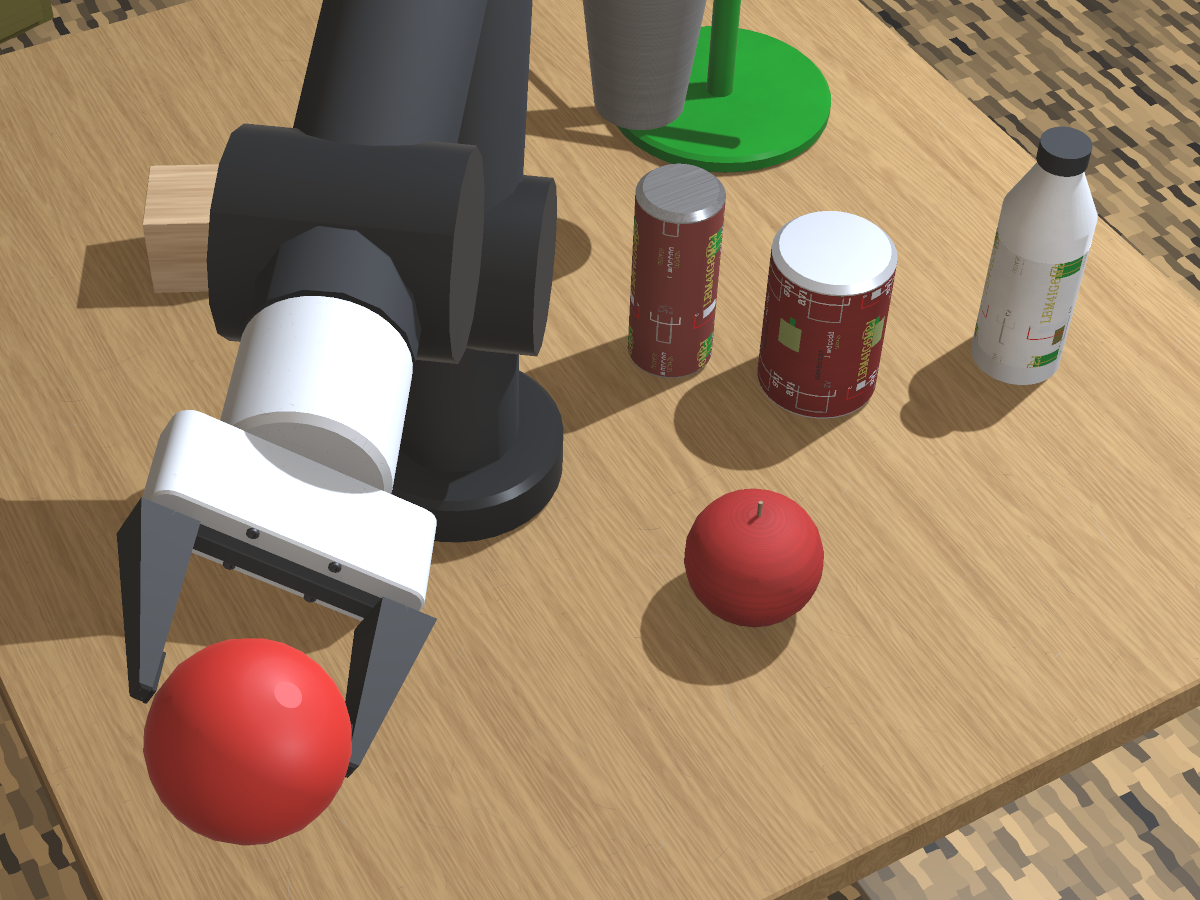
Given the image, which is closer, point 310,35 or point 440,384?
point 440,384

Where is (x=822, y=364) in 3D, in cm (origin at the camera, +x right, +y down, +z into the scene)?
(13.2, -5.1, 121.9)

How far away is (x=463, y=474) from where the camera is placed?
1171mm

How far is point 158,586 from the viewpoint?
28.70 inches

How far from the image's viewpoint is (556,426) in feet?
3.933

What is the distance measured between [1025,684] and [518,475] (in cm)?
30.6

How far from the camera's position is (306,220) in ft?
2.806

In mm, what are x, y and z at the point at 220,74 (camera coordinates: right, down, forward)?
(-274, -271, 1481)

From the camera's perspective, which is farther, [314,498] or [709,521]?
[709,521]

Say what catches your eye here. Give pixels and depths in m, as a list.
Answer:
- can [675,269]: 1.207 m

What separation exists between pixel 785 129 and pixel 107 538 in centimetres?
55.7

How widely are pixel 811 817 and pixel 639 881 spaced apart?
0.321 ft

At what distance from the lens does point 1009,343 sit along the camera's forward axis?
126.1cm

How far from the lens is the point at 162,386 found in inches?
49.68

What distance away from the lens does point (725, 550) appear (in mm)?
1100

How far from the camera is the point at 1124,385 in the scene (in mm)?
1285

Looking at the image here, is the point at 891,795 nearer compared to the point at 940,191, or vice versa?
the point at 891,795

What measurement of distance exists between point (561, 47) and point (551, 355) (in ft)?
1.073
